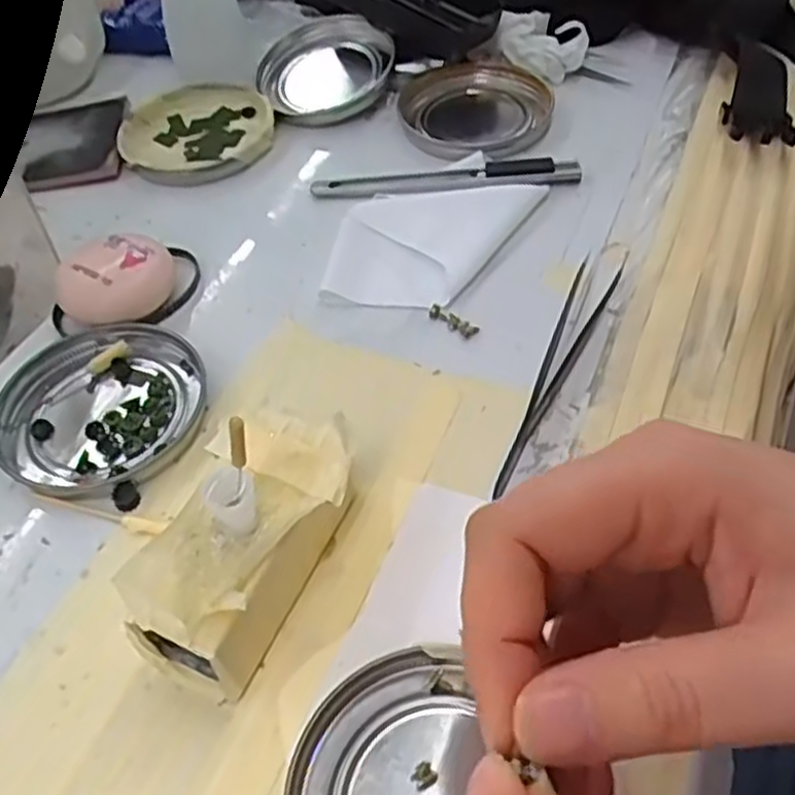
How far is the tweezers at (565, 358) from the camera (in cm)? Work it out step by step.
Edge pixels: (606, 249), (500, 495)
Real size across the line of sight ~ 10.2 cm
Apparent size = sqrt((606 - 500)**2 + (495 - 249)**2) = 268 px
Focal length ~ 790 px
Distance = focal length * real size / apparent size = 790 * 10.2 / 268 = 30.1 cm
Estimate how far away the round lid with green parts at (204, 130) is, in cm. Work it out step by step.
Edge pixels: (118, 153), (273, 114)
Real size across the line of sight ~ 8.5 cm
Apparent size = sqrt((273 - 118)**2 + (153 - 114)**2) = 160 px
Distance = focal length * real size / apparent size = 790 * 8.5 / 160 = 42.0 cm
